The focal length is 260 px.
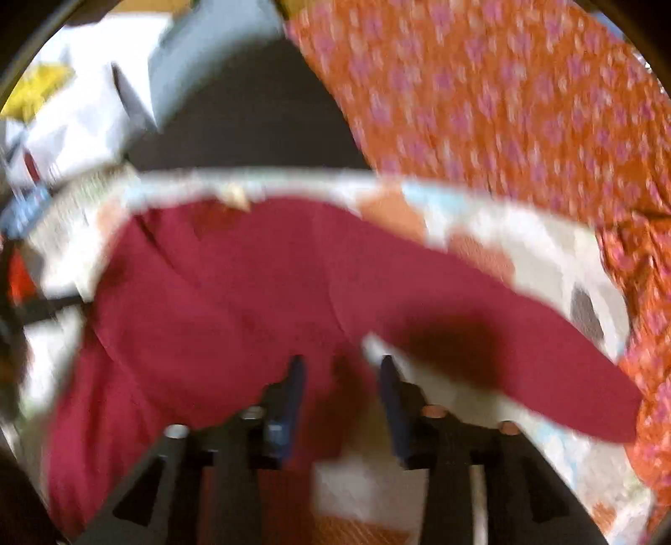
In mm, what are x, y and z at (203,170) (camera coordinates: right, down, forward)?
(-279, -258, 443)

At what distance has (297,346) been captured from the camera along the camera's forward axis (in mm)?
212

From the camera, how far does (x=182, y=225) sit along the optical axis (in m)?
0.315

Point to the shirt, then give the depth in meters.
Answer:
[235, 302], 0.241 meters

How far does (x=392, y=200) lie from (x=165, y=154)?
0.531 m

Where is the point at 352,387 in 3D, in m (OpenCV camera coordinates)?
(0.012, 0.075, 0.194)

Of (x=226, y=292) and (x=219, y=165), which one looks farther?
(x=219, y=165)

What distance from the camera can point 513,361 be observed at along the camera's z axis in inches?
7.16

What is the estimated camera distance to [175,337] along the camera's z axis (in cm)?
21.7

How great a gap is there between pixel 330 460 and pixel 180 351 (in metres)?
0.166

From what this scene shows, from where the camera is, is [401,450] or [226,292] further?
[226,292]

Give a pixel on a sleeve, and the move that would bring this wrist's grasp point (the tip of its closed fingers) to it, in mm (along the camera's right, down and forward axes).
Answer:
(524, 352), offset (168, 17, 52)

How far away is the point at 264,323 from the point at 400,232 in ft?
0.576

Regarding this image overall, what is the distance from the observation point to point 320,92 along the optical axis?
291 millimetres

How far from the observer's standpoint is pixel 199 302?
242 mm

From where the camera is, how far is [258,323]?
8.90 inches

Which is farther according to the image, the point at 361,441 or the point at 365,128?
the point at 365,128

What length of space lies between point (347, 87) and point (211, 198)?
0.263 m

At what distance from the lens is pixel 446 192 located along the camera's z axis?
33.3 centimetres
